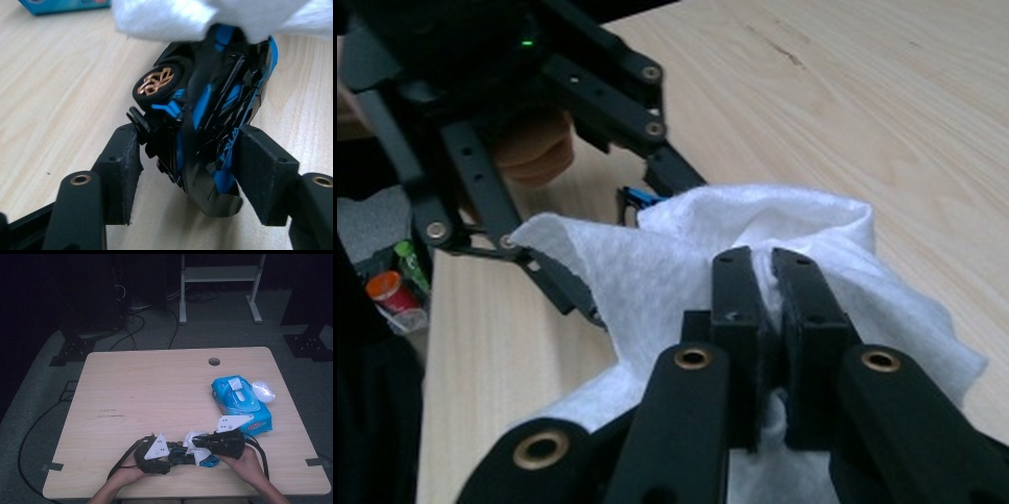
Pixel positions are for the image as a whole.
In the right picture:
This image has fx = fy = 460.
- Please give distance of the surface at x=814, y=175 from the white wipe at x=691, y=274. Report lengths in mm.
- 171 mm.
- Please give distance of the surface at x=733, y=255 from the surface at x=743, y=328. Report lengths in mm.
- 27 mm.
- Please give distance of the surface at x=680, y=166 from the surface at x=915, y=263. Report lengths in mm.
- 111 mm.
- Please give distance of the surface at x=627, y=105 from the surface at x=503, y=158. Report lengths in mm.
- 67 mm.
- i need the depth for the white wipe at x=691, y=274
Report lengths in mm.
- 94 mm.
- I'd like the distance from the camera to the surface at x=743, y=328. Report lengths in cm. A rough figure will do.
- 7 cm.
